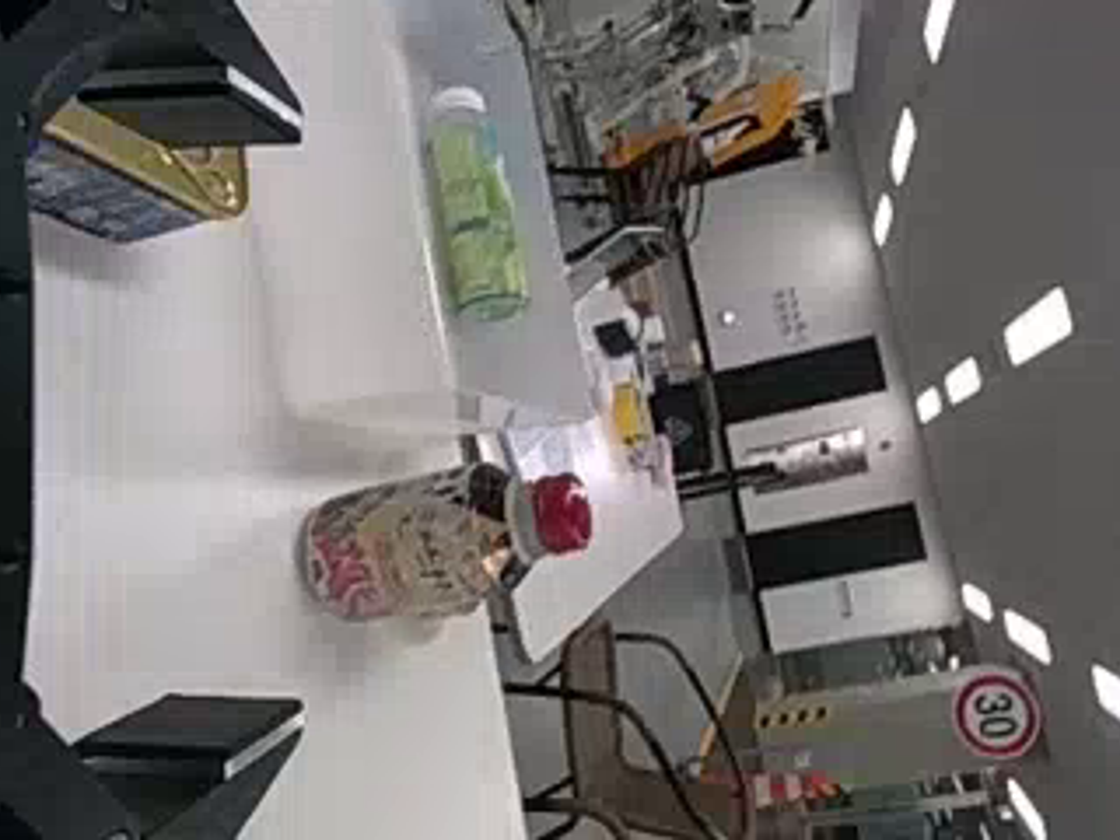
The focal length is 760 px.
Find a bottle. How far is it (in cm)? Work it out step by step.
Location: (418, 544)
Edge pixels: (305, 576), (588, 512)
Span in pixels = √((588 − 305)² + (576 − 512)²) = 290 px
Actual span ≈ 13.5 cm
Depth = focal length × actual span / span in pixels = 760 × 13.5 / 290 = 35.4 cm
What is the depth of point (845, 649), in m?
8.466
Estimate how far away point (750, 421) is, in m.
8.493
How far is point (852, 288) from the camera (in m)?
8.172
